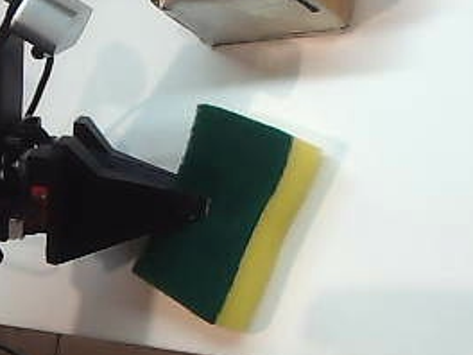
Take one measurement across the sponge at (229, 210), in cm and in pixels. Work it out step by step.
Real size ≈ 10.2 cm
Opposite edges: (190, 309), (263, 126)
Apparent size = √((263 − 190)² + (309 − 126)²) = 197 px
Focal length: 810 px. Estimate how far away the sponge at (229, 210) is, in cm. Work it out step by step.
Depth = focal length × real size / apparent size = 810 × 10.2 / 197 = 41.9 cm
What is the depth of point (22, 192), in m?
0.389
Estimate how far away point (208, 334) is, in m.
0.443
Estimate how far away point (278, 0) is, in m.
0.406
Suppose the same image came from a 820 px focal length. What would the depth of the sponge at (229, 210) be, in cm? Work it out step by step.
Depth = focal length × real size / apparent size = 820 × 10.2 / 197 = 42.5 cm
